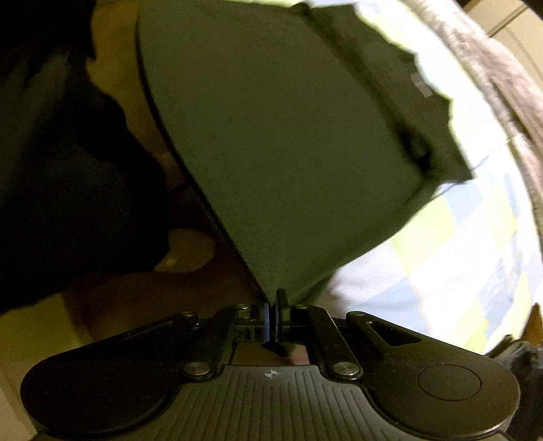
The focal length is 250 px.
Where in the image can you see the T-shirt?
(278,129)

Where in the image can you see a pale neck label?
[420, 84]

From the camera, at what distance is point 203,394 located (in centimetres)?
5.0

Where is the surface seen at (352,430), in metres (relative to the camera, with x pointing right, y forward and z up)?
(0.016, 0.039, -0.040)

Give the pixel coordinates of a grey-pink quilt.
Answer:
(505,78)

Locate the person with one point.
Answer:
[57,163]

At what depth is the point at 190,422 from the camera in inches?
1.61

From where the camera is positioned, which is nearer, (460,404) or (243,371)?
(460,404)

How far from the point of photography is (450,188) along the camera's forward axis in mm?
390

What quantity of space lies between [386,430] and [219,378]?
0.139 ft

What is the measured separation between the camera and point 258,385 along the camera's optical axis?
0.055m

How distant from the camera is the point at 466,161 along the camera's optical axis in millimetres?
421

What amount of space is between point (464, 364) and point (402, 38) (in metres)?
0.743

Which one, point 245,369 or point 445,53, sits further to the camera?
point 445,53

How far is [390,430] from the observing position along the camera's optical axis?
0.037m

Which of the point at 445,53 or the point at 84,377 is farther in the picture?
the point at 445,53

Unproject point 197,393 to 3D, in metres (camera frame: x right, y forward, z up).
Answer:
(-0.018, 0.050, -0.038)

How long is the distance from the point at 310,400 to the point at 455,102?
0.726 m

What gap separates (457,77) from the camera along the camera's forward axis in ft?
1.651

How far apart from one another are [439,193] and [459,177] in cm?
8.6

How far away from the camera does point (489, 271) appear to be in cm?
40.3
